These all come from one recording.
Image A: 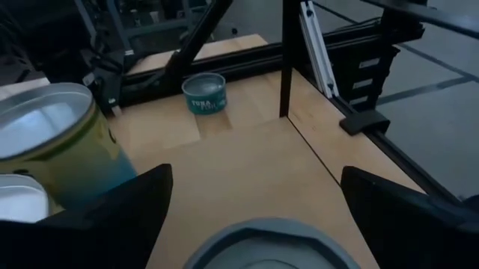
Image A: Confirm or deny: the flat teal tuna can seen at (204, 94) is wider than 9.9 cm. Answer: No.
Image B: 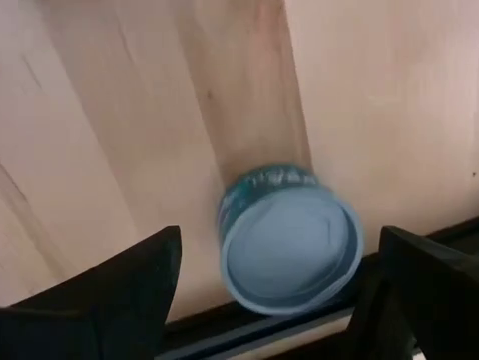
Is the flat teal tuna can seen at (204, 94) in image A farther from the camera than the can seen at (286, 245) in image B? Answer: Yes.
